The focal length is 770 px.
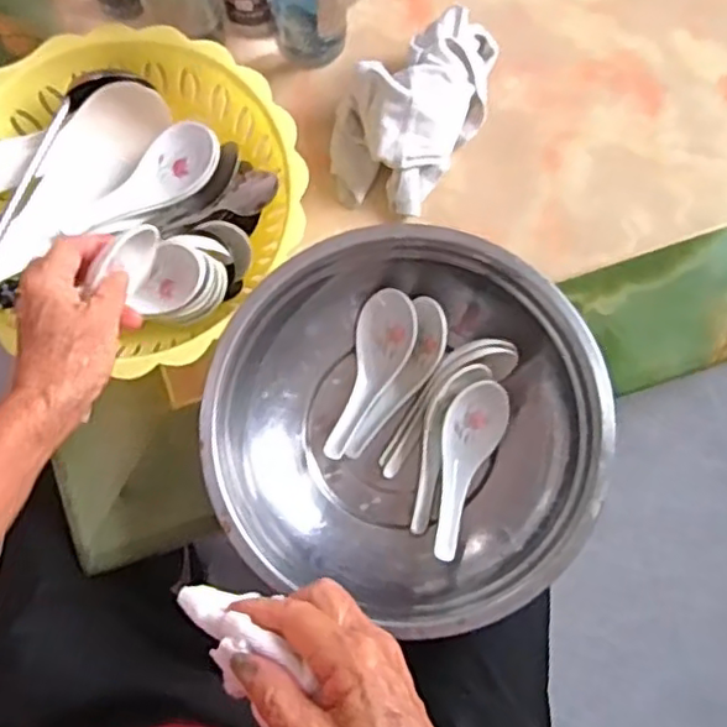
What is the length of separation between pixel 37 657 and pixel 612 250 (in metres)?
0.49

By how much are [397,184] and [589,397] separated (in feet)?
0.69

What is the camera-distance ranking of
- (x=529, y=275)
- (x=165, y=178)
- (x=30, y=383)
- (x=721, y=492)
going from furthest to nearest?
(x=721, y=492) → (x=165, y=178) → (x=529, y=275) → (x=30, y=383)

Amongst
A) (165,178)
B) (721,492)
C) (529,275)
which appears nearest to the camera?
(529,275)

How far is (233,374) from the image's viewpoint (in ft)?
1.68

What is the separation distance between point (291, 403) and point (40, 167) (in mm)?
240

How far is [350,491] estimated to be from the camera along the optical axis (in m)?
0.56

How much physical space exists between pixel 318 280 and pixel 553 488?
21.0 centimetres

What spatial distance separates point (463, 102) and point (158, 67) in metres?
0.23

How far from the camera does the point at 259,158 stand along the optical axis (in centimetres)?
56.8

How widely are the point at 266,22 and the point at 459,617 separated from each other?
46.8 cm

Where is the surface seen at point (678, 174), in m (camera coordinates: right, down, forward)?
(0.245, -0.147, 0.598)

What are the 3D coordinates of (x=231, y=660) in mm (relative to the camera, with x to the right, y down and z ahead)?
(-61, 138, 357)

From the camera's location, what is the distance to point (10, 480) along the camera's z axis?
1.253 ft

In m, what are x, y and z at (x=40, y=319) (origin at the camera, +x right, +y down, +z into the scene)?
(-0.174, -0.024, 0.413)

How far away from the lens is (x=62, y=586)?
0.53 meters

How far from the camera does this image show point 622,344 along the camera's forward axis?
0.57 metres

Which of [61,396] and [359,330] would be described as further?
[359,330]

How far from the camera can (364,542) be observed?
539 millimetres

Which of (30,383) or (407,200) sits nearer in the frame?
(30,383)

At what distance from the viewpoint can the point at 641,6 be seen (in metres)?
0.61

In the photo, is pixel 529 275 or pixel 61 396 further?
pixel 529 275

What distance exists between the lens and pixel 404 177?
57.3 centimetres
